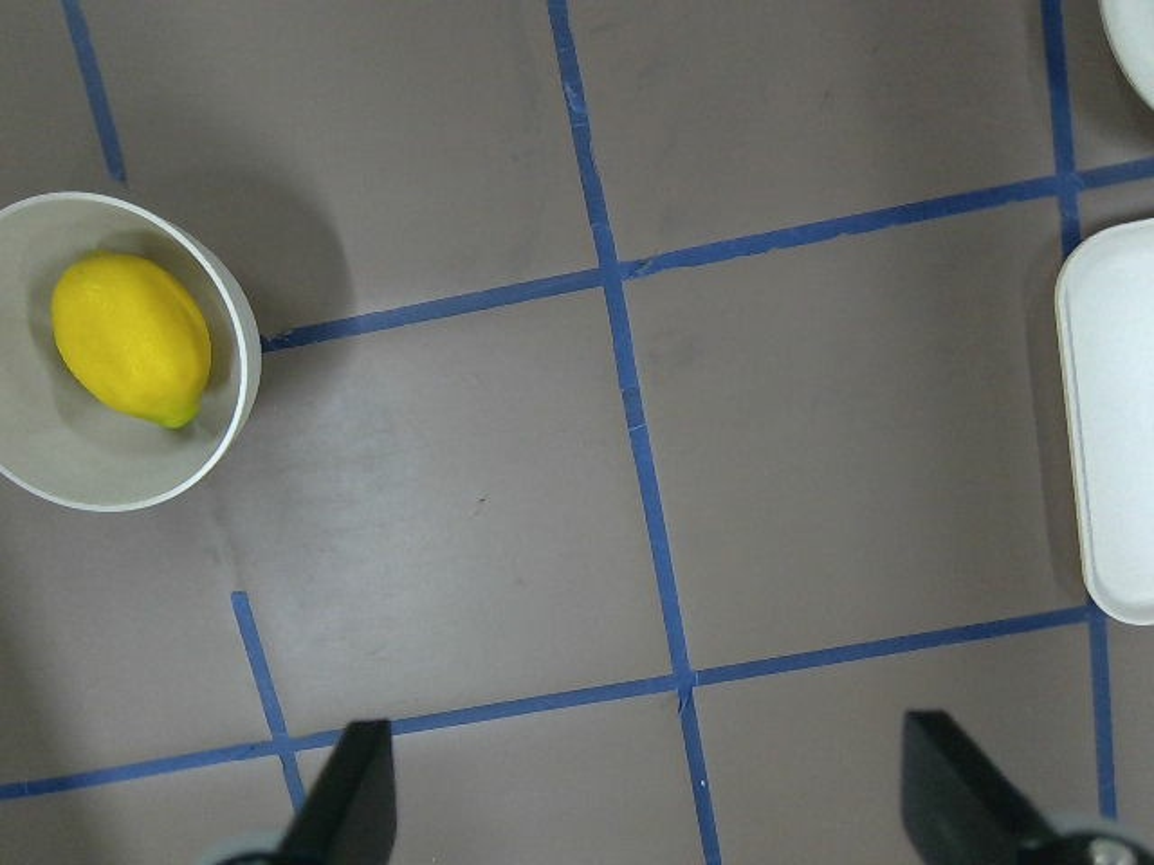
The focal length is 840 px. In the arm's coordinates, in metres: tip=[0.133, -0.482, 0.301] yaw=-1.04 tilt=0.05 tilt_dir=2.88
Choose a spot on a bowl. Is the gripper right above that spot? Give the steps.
Bowl: at (109, 473)
Where the gripper would land: (623, 455)
Gap right in the image ≈ -0.263 m
Gap up in the image ≈ 0.002 m
Image right, in the arm's axes = (cos(yaw), sin(yaw)) = (cos(-1.04), sin(-1.04)) = (0.506, -0.862)
Image up, in the arm's axes = (-sin(yaw), cos(yaw)) = (0.862, 0.506)
Move = gap right × image right + gap up × image up = -0.263 × (0.506, -0.862) + 0.002 × (0.862, 0.506) = (-0.131, 0.228) m
Goal = tip + move = (0.133, -0.482) + (-0.131, 0.228) = (0.002, -0.254) m
Length of the move = √((-0.131)² + 0.228²) = 0.263 m
Lined up (within 0.02 m)? 0.263 ≥ 0.02, so no
